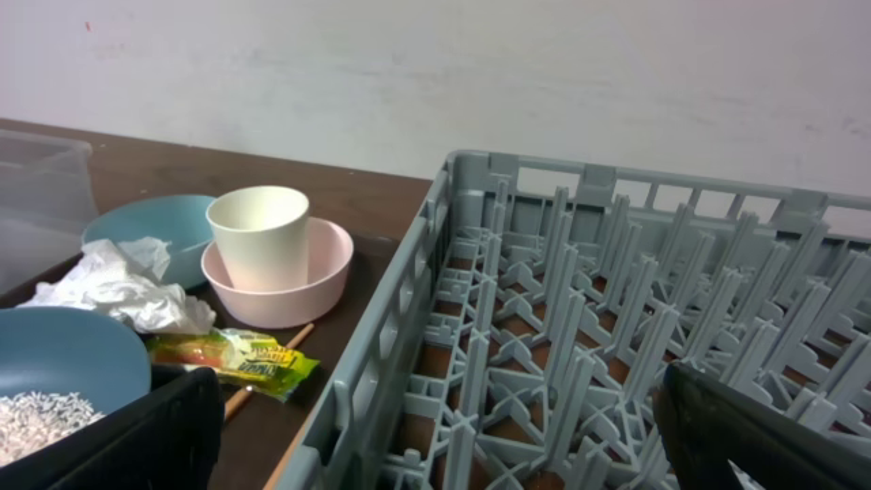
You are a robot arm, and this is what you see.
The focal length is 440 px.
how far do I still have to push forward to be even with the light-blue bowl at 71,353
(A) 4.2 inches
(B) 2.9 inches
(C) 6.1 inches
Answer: (C) 6.1 inches
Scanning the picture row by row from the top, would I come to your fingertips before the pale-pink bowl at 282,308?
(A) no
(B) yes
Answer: (A) no
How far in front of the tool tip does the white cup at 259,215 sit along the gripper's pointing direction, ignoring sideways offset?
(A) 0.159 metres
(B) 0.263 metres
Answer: (B) 0.263 metres
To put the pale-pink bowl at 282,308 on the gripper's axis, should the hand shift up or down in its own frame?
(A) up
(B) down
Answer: (B) down
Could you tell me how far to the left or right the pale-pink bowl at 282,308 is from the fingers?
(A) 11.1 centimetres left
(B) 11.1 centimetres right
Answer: (A) 11.1 centimetres left
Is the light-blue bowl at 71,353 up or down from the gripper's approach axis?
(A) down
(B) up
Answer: (A) down
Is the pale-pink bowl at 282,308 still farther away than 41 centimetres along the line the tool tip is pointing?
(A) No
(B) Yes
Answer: (A) No
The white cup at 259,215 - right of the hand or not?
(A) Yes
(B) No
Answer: (B) No
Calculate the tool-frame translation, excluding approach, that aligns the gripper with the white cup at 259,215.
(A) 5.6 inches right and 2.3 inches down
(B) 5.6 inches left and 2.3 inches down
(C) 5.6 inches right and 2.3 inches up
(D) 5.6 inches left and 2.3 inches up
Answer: (B) 5.6 inches left and 2.3 inches down
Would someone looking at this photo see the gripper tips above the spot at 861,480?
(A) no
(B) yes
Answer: (B) yes
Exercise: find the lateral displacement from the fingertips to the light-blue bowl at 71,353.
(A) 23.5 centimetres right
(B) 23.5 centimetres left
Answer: (B) 23.5 centimetres left
